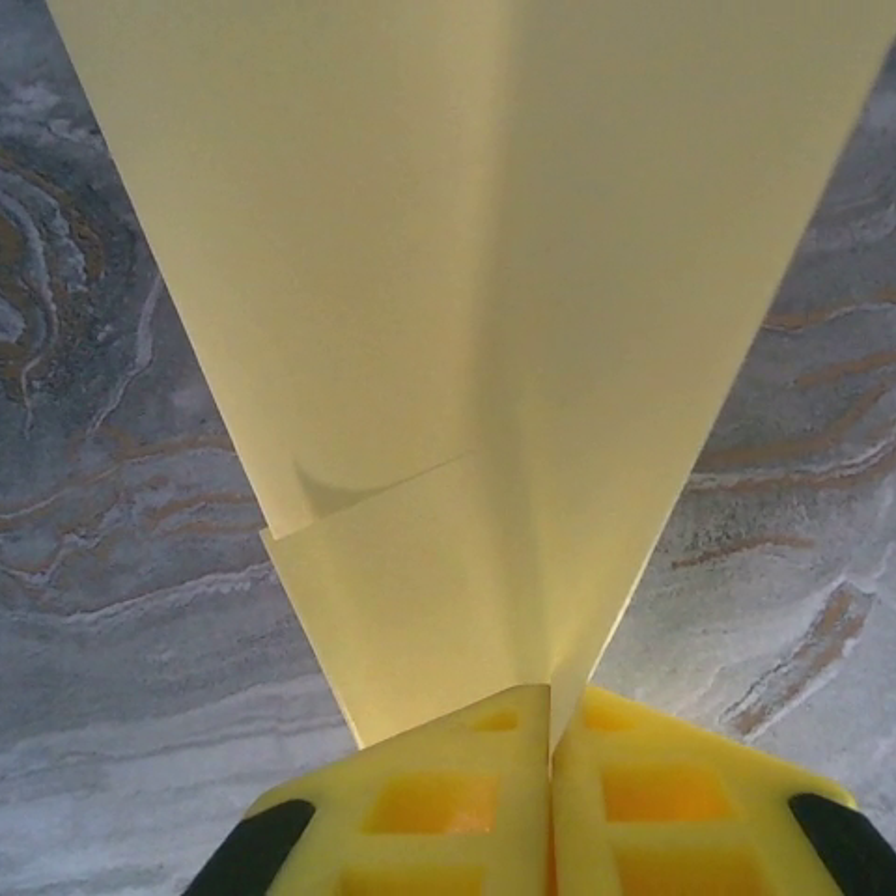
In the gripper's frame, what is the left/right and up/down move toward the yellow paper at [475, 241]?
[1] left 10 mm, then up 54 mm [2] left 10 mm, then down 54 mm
[1] left 10 mm, then up 54 mm
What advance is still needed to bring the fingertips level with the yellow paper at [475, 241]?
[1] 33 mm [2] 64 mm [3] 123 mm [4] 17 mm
[1] 33 mm
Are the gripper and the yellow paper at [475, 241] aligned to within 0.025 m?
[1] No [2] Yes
[1] No
